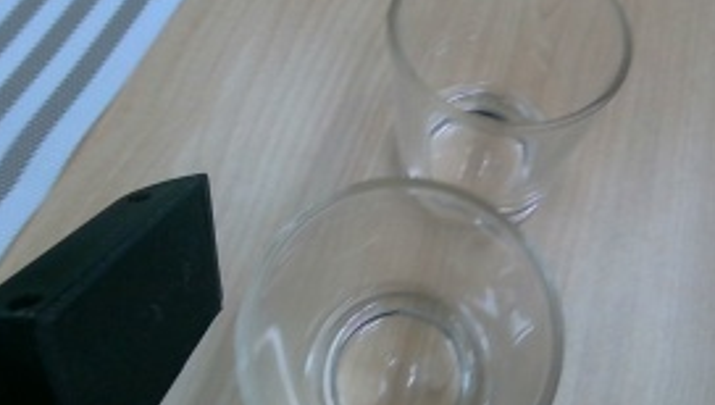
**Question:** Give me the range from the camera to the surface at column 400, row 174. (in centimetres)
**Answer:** Roughly 24.0 cm from the viewpoint.

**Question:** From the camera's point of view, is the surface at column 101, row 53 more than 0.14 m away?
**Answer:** yep

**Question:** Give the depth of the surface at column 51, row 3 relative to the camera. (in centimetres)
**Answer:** 28.9 cm from the camera.

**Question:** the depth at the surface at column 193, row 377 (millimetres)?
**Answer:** About 212 mm.

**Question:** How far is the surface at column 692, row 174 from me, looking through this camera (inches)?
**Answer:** I'd say 9.1 in.

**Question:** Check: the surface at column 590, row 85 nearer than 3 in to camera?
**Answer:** nope

